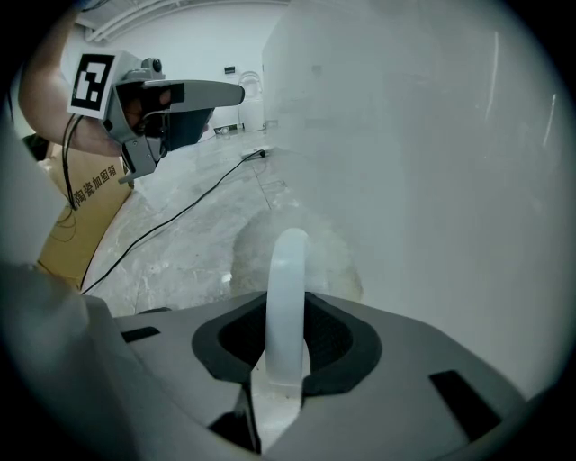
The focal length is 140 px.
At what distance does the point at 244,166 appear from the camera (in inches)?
26.68

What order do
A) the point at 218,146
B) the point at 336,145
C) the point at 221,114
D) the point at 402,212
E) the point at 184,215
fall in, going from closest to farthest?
the point at 402,212, the point at 336,145, the point at 184,215, the point at 218,146, the point at 221,114

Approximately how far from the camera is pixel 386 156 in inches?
5.70

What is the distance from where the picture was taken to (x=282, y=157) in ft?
1.600

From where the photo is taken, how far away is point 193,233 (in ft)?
1.130

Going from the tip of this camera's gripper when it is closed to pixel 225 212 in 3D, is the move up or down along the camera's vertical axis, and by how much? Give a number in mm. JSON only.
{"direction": "up", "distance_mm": 88}

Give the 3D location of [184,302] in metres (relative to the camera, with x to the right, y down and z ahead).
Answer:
(-0.215, 0.161, 0.214)

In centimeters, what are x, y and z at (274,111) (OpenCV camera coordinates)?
(-5.7, -43.6, 43.2)

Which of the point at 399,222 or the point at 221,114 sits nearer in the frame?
the point at 399,222

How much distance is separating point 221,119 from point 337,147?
276.9cm

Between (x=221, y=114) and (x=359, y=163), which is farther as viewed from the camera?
(x=221, y=114)

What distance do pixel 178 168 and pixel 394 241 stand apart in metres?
1.204

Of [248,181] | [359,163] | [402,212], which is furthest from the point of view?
[248,181]

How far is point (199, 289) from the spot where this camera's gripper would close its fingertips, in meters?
0.238

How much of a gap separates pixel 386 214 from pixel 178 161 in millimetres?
1434

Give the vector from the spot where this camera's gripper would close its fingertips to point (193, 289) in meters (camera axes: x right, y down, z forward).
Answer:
(-0.193, 0.085, 0.128)

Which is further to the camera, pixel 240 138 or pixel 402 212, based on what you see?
pixel 240 138

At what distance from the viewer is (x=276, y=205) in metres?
0.427

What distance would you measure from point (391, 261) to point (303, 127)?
34.4cm

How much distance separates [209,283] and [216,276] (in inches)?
0.80

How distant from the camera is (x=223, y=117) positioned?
6.300 feet

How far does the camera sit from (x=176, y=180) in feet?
2.055

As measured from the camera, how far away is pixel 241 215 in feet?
1.293

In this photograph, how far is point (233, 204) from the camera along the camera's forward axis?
43.4 cm

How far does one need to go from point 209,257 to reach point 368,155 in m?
0.377

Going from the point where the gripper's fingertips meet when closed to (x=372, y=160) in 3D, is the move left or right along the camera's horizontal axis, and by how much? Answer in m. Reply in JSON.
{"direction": "right", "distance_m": 0.128}

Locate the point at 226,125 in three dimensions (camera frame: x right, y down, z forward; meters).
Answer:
(-1.151, -1.814, 2.038)
